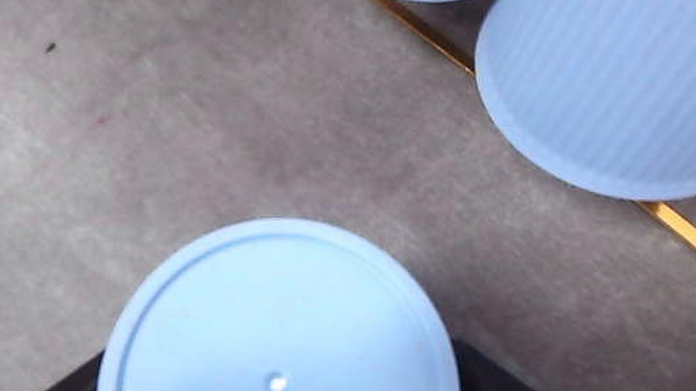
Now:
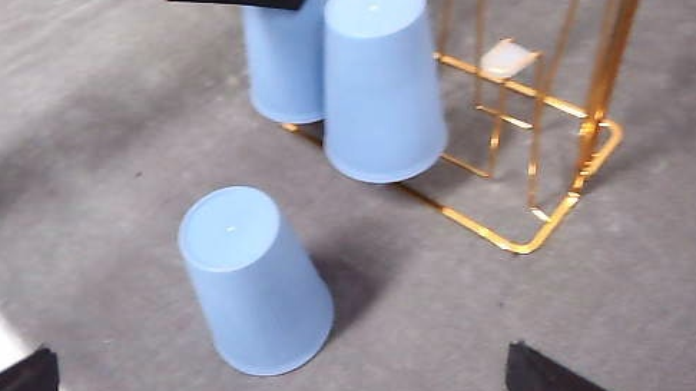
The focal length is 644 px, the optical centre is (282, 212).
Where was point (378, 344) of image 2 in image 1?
out of view
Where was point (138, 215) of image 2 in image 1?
[41, 142]
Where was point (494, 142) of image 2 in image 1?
out of view
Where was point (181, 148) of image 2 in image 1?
[141, 1]
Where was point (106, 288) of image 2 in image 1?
out of view
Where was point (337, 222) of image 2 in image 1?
[462, 235]
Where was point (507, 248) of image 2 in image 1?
out of view
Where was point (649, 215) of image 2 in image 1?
out of view
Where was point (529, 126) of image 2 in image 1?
out of view
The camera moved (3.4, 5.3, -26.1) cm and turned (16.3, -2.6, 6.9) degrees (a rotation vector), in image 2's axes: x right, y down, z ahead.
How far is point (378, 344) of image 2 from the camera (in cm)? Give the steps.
Same point in image 1: out of view, so can't triangulate
Depth ~ 40.5 cm
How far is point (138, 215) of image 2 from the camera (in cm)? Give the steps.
Same point in image 1: (41, 142)
Lens distortion: small
Without the rotation = (41, 142) rotated by (-16.3, 2.6, -6.9) degrees = (75, 354)
Parallax in y = 354 - 215 = 139 px
Pixels from centre = 354 - 212 = 142 px
Depth = (focal length * move down - pixels from centre * move ahead) / parallax = (644 * 5.3 - 142 * (-26.1)) / 139 = (3413.2 - (-3706.2)) / 139 = 7119.4 / 139 = 51.2 cm
